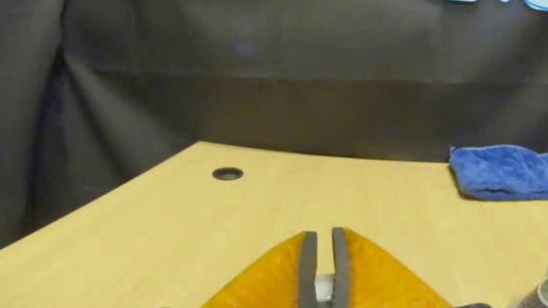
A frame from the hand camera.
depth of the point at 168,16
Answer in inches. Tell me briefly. Seen from the camera, the point at 168,16 lies at a depth of 23.6 inches.
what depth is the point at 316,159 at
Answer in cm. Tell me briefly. Measured from the camera, the point at 316,159 is 66.6 centimeters away.
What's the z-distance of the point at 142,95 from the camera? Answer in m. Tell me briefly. The camera sees the point at 142,95 at a depth of 0.705 meters.
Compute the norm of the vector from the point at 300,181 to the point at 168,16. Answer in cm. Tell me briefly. Straight-line distance, the point at 300,181 to the point at 168,16: 48.2 centimeters.
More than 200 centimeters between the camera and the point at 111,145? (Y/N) N
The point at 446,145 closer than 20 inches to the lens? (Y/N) N
